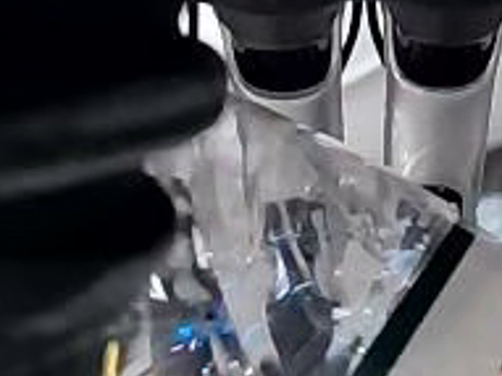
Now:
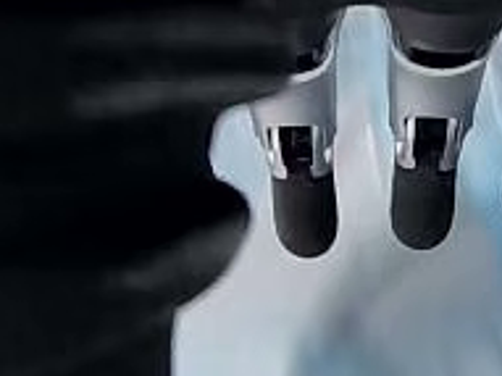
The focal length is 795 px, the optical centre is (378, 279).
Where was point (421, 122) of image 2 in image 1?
moved
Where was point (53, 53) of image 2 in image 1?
on the gripper
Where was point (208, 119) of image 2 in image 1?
on the gripper
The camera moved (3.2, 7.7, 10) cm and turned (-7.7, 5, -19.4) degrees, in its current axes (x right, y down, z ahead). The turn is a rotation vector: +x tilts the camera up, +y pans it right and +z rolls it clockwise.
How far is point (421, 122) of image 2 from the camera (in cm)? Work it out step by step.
Match in image 1: it moved, so can't triangulate
Depth by eye ≈ 15.6 cm
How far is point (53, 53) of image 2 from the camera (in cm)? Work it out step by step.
Match in image 1: it moves with the camera, so can't triangulate
Depth by eye ≈ 4.8 cm
